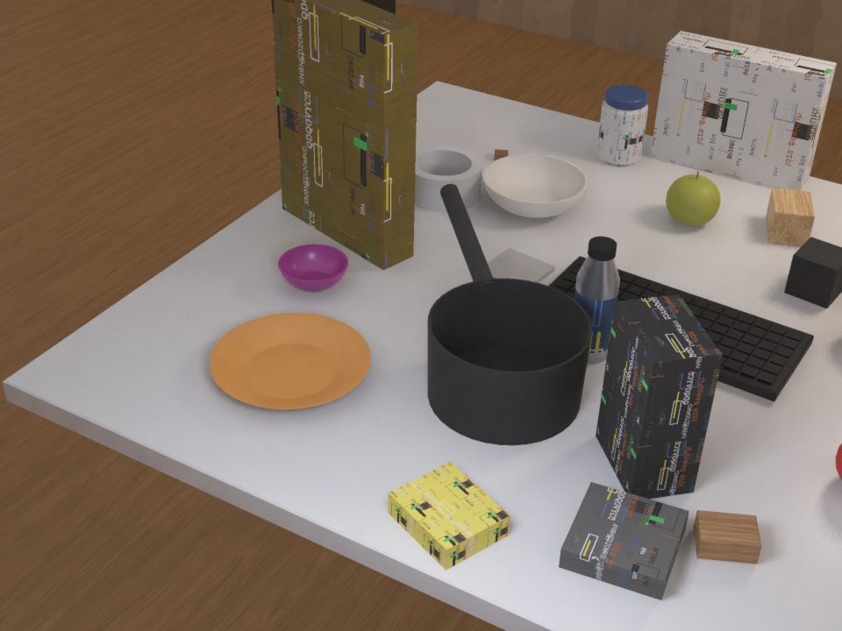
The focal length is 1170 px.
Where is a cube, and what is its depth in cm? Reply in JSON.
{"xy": [816, 272], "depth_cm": 139.4}
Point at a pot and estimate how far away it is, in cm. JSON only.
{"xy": [507, 343], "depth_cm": 131.5}
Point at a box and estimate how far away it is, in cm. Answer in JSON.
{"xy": [657, 395], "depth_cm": 105.2}
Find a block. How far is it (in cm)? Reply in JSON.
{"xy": [789, 217], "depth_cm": 150.2}
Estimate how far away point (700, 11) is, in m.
4.160
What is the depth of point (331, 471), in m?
1.152
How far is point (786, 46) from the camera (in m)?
4.072
